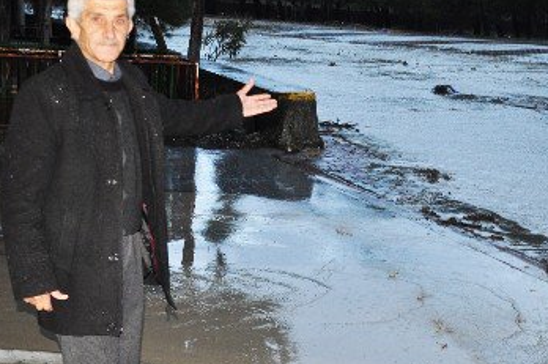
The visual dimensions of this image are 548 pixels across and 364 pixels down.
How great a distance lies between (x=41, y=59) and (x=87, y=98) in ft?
40.7

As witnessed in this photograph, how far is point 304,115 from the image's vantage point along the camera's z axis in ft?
50.4

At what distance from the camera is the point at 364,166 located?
1446 centimetres

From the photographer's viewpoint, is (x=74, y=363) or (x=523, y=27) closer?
(x=74, y=363)

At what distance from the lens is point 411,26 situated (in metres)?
78.1

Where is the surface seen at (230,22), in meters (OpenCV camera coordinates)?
(-0.77, -2.84, 23.35)

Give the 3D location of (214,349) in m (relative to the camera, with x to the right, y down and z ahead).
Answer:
(-0.30, 0.86, 6.72)

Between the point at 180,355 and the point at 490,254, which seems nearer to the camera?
the point at 180,355

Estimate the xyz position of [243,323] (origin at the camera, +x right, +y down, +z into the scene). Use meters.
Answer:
(-0.17, 0.79, 7.24)

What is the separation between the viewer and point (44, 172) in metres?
4.16

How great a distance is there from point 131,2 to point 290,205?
23.0ft

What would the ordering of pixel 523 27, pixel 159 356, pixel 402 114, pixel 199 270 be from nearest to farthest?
pixel 159 356 → pixel 199 270 → pixel 402 114 → pixel 523 27

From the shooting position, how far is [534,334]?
7.17 m

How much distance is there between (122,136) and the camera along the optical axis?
14.0 feet

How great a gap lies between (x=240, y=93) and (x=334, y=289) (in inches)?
131

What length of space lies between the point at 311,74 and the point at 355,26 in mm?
49592

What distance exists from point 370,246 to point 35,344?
3367 millimetres

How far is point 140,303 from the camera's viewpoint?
4413 mm

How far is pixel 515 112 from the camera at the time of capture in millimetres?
21413

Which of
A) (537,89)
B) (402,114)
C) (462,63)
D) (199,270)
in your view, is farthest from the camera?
(462,63)

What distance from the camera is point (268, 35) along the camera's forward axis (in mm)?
59359

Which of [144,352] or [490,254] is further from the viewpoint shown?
[490,254]

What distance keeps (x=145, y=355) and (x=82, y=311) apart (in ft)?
7.97
